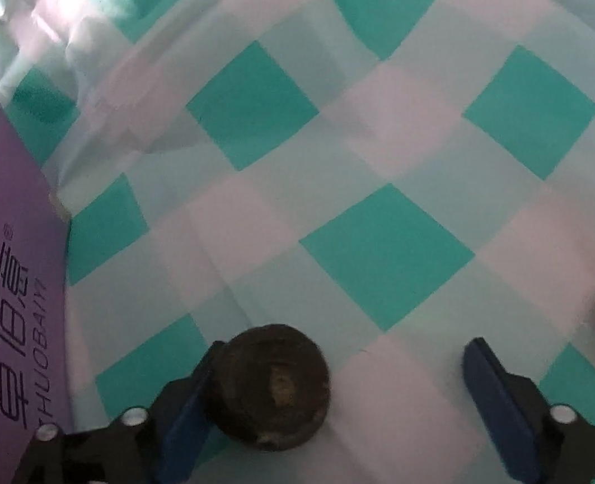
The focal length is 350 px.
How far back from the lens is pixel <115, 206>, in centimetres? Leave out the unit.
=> 18.0
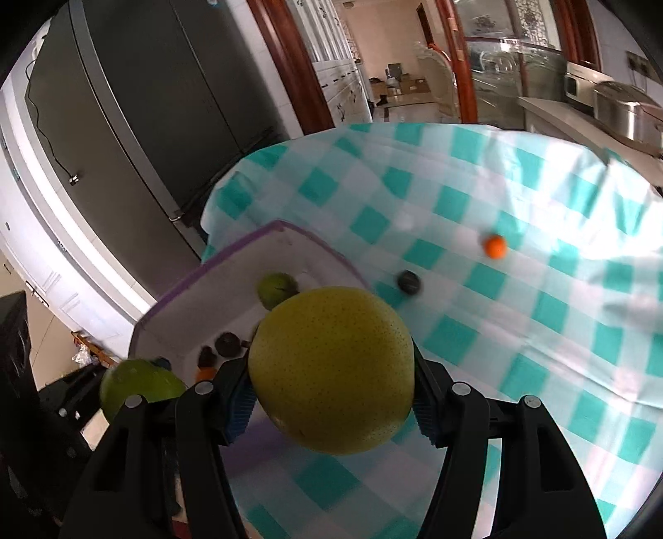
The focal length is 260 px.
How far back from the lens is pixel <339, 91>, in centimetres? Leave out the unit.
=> 154.8
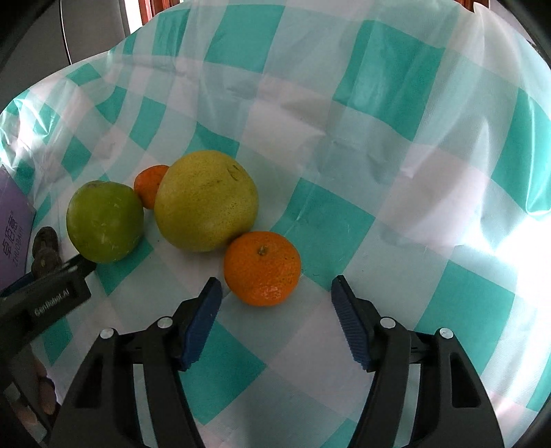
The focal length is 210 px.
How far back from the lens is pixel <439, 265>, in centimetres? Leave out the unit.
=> 9.8
